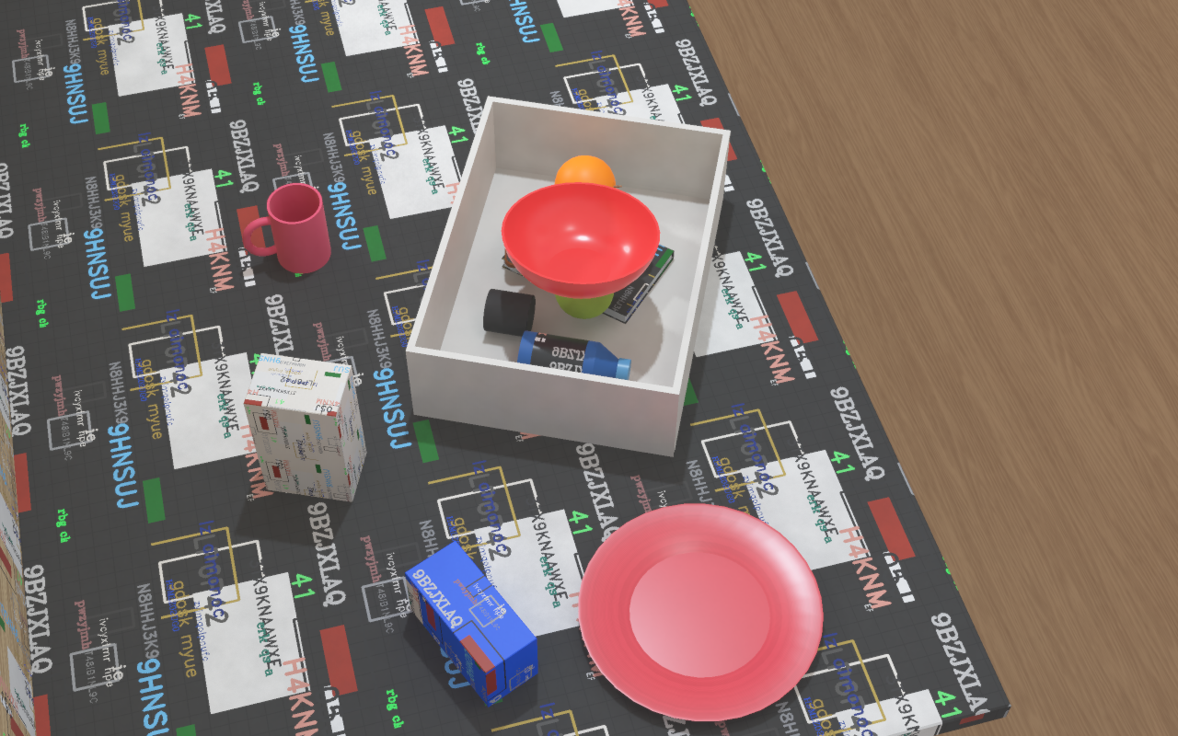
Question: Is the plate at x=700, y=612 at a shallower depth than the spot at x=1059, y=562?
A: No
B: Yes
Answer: B

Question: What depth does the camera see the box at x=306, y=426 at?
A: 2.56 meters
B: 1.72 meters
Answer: B

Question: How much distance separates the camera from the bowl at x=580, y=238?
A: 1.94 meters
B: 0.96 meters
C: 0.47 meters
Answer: A

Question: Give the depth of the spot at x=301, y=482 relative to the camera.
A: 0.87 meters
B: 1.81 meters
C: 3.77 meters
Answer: B

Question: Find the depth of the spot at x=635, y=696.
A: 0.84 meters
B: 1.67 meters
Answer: B

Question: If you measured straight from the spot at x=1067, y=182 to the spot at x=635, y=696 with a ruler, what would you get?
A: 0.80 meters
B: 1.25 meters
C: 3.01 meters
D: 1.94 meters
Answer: D

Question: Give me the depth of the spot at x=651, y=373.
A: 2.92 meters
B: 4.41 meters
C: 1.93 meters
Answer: C

